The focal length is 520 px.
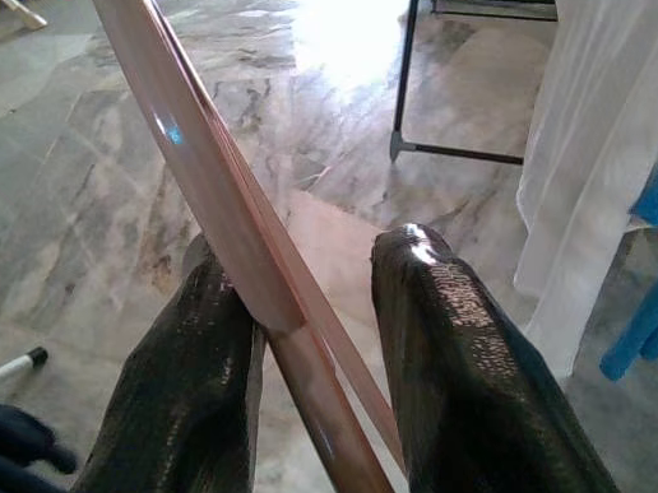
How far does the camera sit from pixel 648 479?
30.02 inches

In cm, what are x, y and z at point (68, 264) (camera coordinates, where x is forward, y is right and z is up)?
(101.7, -52.3, -3.6)

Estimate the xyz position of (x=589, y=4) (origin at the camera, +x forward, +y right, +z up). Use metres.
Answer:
(0.560, 0.272, 0.254)

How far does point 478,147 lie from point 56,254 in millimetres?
952

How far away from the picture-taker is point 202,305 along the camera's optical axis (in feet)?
0.229

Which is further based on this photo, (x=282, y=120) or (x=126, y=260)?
(x=282, y=120)

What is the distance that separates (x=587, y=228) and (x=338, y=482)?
0.563 meters

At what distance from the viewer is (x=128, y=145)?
4.103 ft

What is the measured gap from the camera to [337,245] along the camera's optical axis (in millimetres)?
1035

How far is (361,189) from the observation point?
3.732ft

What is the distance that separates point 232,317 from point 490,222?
3.470 ft

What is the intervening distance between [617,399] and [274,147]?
84.6 cm

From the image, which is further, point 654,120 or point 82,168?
point 82,168

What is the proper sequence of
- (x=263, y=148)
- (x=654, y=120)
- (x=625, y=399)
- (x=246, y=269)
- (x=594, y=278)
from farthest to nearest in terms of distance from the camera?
(x=263, y=148) → (x=625, y=399) → (x=594, y=278) → (x=654, y=120) → (x=246, y=269)

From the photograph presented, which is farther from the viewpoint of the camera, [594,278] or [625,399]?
[625,399]

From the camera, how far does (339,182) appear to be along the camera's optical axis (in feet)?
3.776

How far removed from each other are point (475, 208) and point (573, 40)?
0.484 meters

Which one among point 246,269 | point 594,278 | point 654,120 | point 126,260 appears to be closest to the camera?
point 246,269

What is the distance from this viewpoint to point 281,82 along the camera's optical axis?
55.69 inches

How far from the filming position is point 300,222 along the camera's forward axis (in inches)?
42.42

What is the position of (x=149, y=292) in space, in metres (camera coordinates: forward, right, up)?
(0.969, -0.339, -0.087)

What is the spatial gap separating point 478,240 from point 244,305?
1.015 m

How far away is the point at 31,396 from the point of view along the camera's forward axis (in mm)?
850
